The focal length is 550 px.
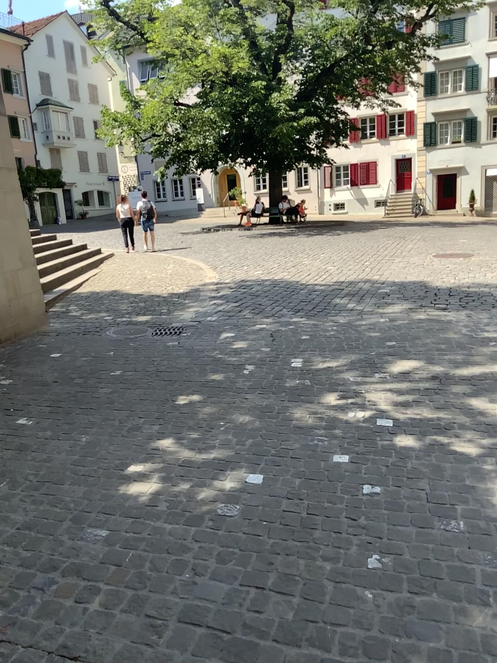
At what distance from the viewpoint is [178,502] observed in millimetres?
2607

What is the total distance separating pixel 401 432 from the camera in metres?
3.33

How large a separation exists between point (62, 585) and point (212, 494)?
0.81m

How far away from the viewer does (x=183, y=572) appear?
2117 mm

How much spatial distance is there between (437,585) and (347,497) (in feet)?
2.19

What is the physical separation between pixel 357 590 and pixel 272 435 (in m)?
1.42

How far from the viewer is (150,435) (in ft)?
11.2

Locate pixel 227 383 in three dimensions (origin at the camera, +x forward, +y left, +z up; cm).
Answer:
(428, 17, -42)

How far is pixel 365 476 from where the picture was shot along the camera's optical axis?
9.22ft

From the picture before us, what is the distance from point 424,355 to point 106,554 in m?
3.36

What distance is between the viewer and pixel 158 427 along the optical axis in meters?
3.52

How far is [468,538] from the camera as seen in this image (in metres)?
2.27

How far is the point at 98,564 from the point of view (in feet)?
7.17

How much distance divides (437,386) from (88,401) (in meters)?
2.58

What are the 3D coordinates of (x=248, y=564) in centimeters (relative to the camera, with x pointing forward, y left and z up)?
(215, 0, -92)

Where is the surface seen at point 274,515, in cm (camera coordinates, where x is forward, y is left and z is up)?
(248, -11, -84)

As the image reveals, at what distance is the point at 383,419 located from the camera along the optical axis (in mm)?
3531

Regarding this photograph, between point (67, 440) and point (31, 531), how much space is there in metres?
0.97
